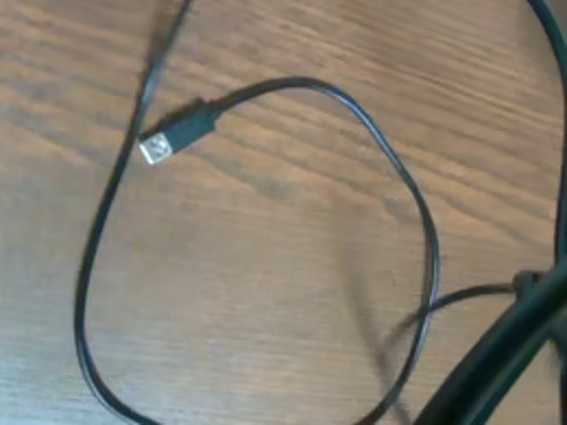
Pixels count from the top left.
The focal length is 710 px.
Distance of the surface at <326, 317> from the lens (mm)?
The surface at <326, 317> sits about 413 mm away.
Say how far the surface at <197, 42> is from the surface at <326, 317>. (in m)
Roughly 0.169 m.
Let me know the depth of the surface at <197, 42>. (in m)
I'd estimate 0.387 m.
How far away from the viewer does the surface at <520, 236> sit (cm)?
46.1 cm from the camera.
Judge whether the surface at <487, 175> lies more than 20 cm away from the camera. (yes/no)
yes
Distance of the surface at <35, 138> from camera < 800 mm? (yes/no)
yes
